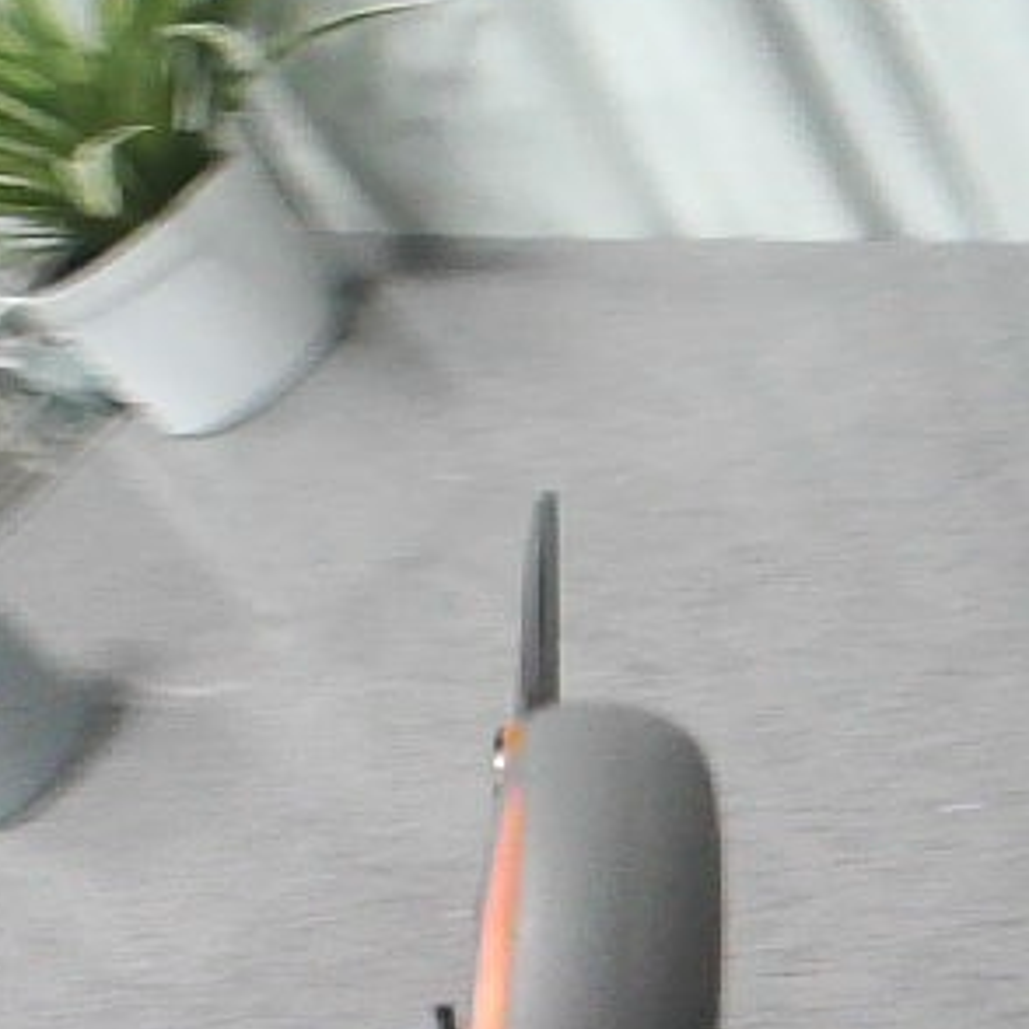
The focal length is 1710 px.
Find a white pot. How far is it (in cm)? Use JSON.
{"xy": [208, 309], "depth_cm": 103.2}
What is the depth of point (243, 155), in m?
1.035
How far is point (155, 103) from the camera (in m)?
0.977
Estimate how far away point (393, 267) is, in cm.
116.4
